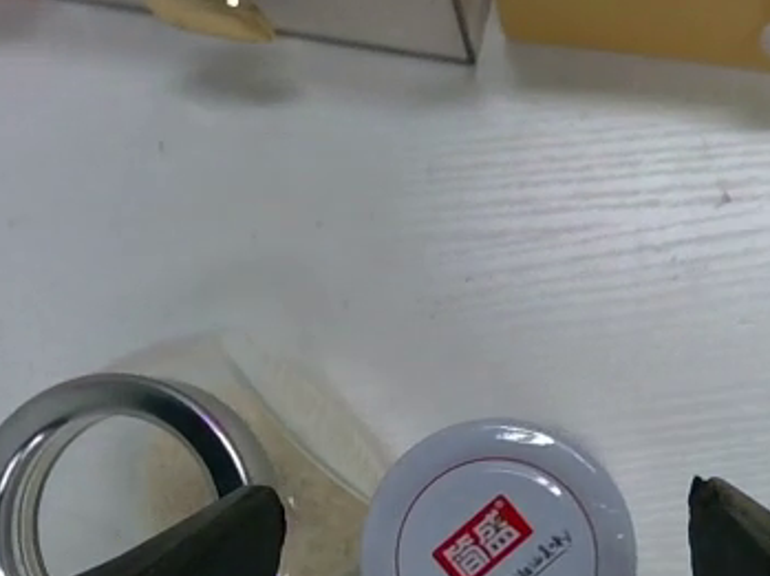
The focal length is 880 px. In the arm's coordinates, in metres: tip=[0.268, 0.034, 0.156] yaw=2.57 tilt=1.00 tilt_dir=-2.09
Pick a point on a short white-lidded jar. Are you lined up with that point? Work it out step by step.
Short white-lidded jar: at (497, 532)
Where the gripper would land, going straight down: (507, 497)
Offset right in the picture: about -0.002 m
Offset up in the picture: about -0.007 m
Picture right, in the arm's axes = (cos(yaw), sin(yaw)) = (cos(2.57), sin(2.57)) = (-0.841, 0.541)
Picture up, in the arm's axes = (-sin(yaw), cos(yaw)) = (-0.541, -0.841)
Move = offset right * picture right + offset up * picture up = -0.002 * (-0.841, 0.541) + (-0.007) * (-0.541, -0.841) = (0.005, 0.005) m
Goal = tip + move = (0.268, 0.034) + (0.005, 0.005) = (0.273, 0.039) m
Length of the move = sqrt(0.005^2 + 0.005^2) = 0.007 m
Lined up (within 0.02 m)? 0.007 < 0.02, so yes
